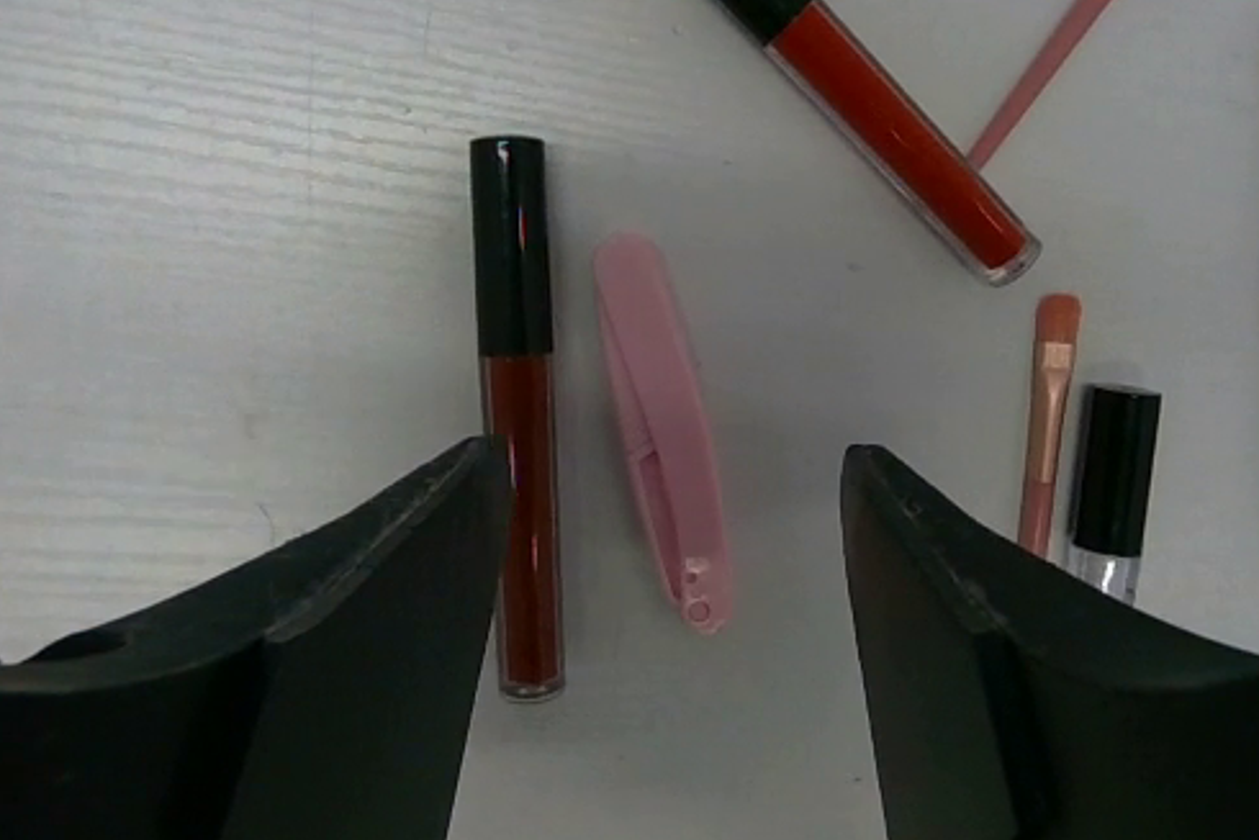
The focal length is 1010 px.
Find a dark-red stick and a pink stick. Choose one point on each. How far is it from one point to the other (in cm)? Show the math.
Dark-red stick: at (515, 409), depth ≈ 17.9 cm
Pink stick: at (666, 430), depth ≈ 19.0 cm
Gap in the image plane ≈ 2.7 cm
Depth gap = 19.0 − 17.9 = 1.1 cm
Total distance = √(gap in the image plane² + depth gap²) = √(2.7² + 1.1²) = 2.9 cm
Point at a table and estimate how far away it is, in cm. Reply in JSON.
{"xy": [209, 24], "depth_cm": 16.9}
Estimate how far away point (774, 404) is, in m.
0.197
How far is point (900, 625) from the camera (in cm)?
10.9
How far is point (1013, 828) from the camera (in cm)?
6.8
